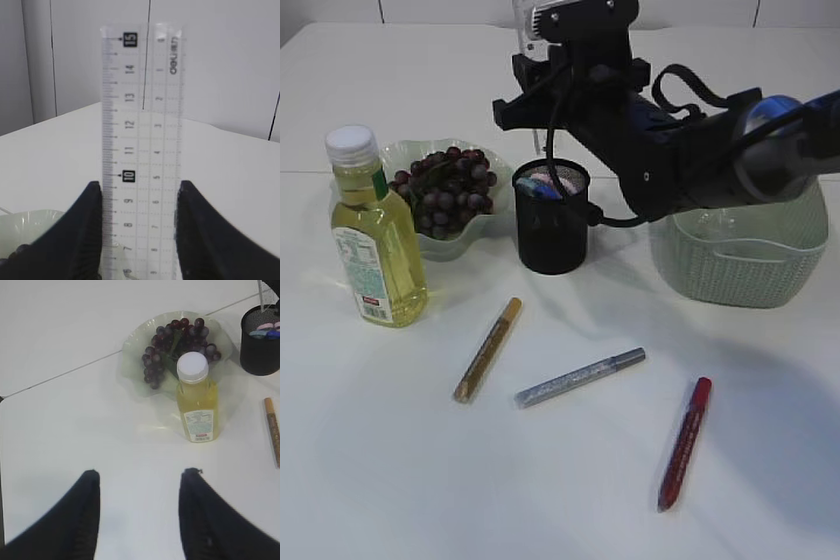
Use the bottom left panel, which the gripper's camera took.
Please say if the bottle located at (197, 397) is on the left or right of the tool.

right

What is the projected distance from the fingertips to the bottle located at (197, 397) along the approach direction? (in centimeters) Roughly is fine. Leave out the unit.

32

